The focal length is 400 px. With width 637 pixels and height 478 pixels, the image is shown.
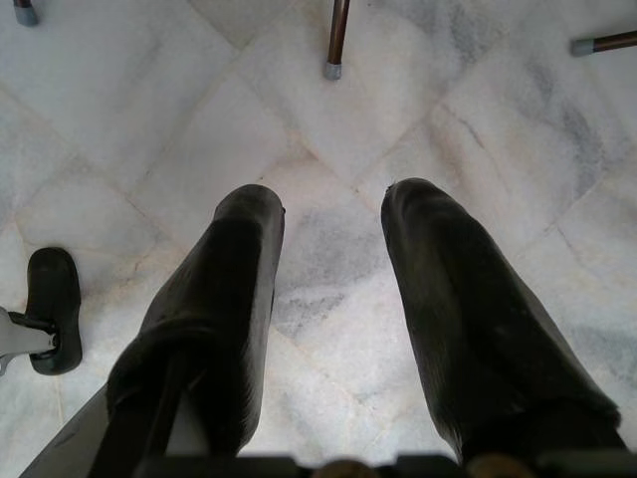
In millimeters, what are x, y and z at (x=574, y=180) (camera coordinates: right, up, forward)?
(441, 88, 678)

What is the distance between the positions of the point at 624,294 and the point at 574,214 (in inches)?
6.55

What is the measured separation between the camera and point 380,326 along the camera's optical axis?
65.5 centimetres

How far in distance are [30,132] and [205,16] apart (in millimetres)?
324

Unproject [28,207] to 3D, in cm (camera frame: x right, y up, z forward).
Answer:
(-44.2, 3.9, 62.6)

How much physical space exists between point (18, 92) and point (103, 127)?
0.440 ft

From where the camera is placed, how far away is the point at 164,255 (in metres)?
0.64

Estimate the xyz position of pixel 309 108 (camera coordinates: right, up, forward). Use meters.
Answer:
(-0.009, 0.197, 0.641)

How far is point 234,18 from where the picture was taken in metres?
0.63

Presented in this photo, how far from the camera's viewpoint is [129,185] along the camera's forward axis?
631 millimetres

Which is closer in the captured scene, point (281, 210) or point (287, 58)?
point (281, 210)

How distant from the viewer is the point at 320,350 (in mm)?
652

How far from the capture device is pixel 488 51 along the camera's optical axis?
65.8 centimetres

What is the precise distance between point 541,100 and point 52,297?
0.84 m

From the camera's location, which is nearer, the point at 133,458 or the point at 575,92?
the point at 133,458

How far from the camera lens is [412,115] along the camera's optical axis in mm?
652

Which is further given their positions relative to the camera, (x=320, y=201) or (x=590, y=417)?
(x=320, y=201)

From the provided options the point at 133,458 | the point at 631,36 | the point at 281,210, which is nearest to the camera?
the point at 133,458

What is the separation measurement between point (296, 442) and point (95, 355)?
1.148 feet

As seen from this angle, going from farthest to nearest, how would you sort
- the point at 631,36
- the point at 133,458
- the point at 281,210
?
the point at 631,36 → the point at 281,210 → the point at 133,458

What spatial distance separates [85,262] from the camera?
63.3cm

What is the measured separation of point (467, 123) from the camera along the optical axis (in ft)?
2.16

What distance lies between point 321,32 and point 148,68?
0.28 metres
